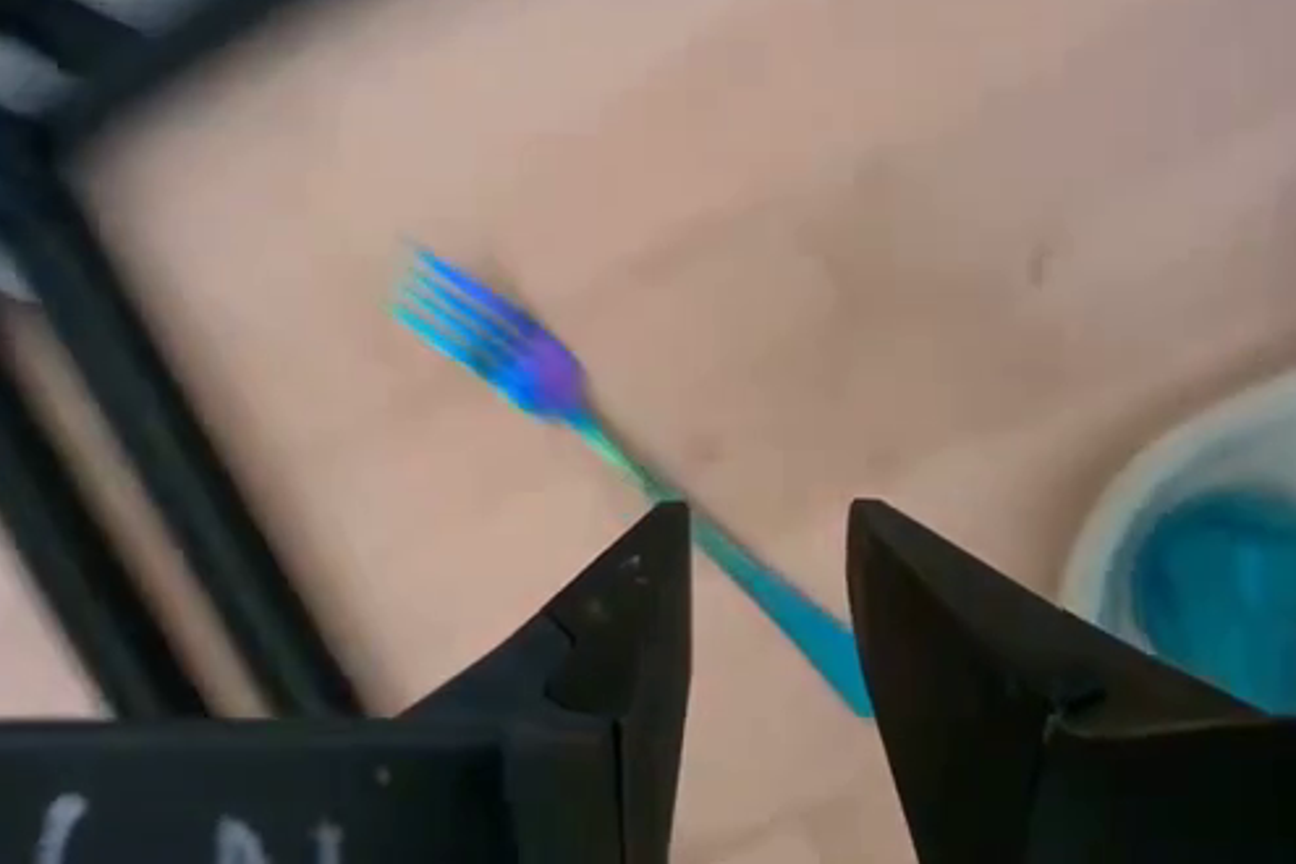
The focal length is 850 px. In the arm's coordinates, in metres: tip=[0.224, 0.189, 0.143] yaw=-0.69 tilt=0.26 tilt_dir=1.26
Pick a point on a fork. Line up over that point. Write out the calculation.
Fork: at (456, 312)
Spot straight below the gripper: (776, 417)
Offset right in the image ≈ -0.093 m
Offset up in the image ≈ 0.030 m
Image right, in the arm's axes = (cos(yaw), sin(yaw)) = (cos(-0.69), sin(-0.69)) = (0.771, -0.637)
Image up, in the arm's axes = (-sin(yaw), cos(yaw)) = (0.637, 0.771)
Move = offset right · image right + offset up · image up = -0.093 · (0.771, -0.637) + 0.030 · (0.637, 0.771) = (-0.053, 0.082) m
New position = tip + move = (0.224, 0.189) + (-0.053, 0.082) = (0.171, 0.271) m
Length of the move = √((-0.053)² + 0.082²) = 0.098 m
Lined up before the move (within 0.02 m)? 0.098 ≥ 0.02, so no
